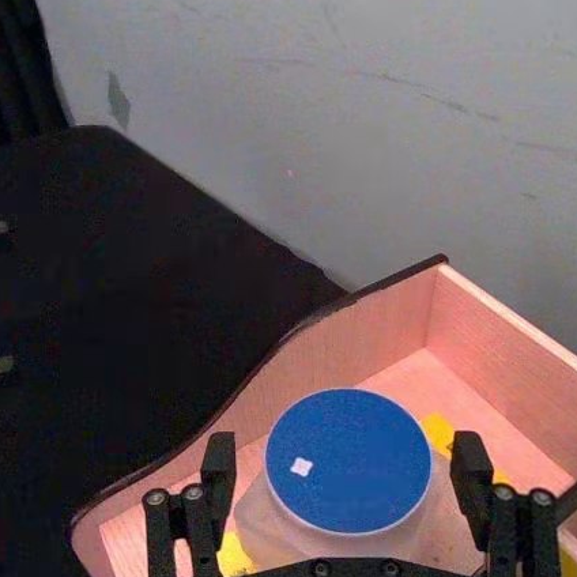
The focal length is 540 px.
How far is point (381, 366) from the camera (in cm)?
26.8
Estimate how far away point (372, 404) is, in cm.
15.3
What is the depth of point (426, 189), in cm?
33.6
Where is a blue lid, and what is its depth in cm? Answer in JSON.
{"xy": [349, 460], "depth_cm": 14.4}
